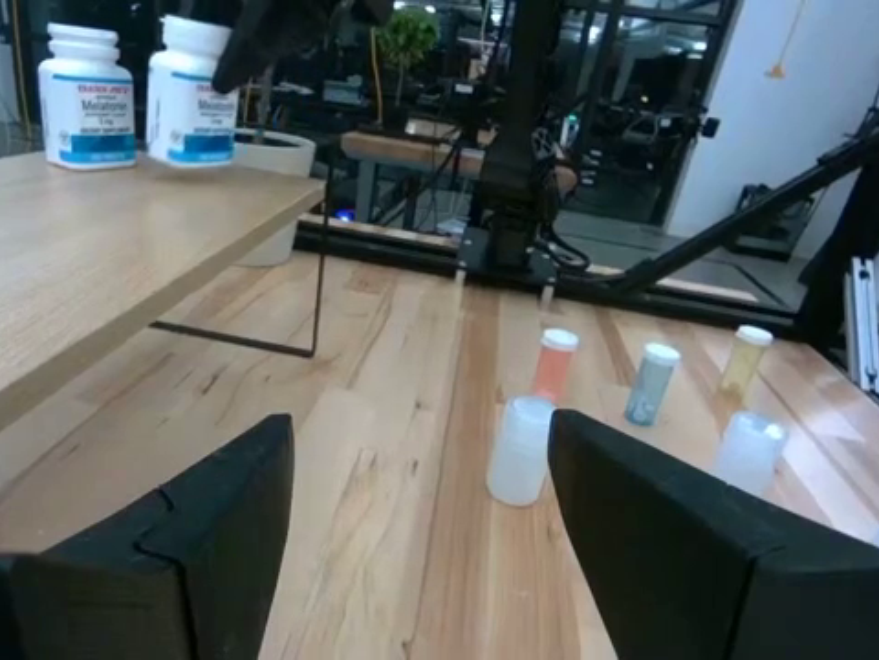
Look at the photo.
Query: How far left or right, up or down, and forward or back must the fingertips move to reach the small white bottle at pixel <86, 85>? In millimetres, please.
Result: 182 mm left / 78 mm up / 293 mm forward.
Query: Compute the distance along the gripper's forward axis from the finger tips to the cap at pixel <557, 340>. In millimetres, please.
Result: 326 mm.
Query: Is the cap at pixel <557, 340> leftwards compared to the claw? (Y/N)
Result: N.
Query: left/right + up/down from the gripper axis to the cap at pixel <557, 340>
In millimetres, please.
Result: 133 mm right / 99 mm down.
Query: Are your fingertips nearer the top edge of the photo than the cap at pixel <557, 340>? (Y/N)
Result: N.
